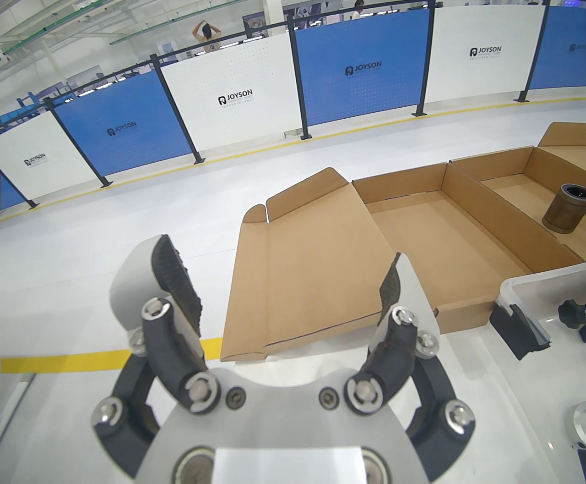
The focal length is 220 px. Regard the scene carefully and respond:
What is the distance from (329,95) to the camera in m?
2.455

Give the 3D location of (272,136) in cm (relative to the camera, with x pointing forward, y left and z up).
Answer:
(273.9, 14.3, 132.4)

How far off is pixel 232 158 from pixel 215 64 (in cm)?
94.8

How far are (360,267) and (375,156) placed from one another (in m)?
1.982

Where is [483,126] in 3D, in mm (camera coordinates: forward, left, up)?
(2053, -2004, 1158)

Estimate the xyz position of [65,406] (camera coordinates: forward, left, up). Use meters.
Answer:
(0.868, 0.972, -0.730)

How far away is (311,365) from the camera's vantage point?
0.918 feet

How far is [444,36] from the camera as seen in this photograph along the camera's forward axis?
2127mm

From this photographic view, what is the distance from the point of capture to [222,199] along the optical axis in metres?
1.919

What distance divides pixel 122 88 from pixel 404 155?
2957 millimetres

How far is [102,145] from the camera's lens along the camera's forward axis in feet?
8.423

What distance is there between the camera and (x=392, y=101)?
253.9 cm

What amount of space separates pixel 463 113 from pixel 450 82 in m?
0.454

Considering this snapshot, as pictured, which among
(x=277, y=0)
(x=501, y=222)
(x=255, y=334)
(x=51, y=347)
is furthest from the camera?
(x=277, y=0)

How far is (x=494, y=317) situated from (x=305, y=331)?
0.211m

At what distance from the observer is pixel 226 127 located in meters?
2.599

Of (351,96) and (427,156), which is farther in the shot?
(351,96)

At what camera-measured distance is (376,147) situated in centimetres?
209.8

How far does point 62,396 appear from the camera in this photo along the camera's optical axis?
906 mm

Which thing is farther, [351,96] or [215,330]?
[351,96]

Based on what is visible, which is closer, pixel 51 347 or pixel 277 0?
pixel 51 347

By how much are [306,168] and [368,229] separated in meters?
1.817

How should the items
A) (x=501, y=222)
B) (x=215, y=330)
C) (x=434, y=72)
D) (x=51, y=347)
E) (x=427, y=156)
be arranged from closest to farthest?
1. (x=501, y=222)
2. (x=215, y=330)
3. (x=51, y=347)
4. (x=427, y=156)
5. (x=434, y=72)
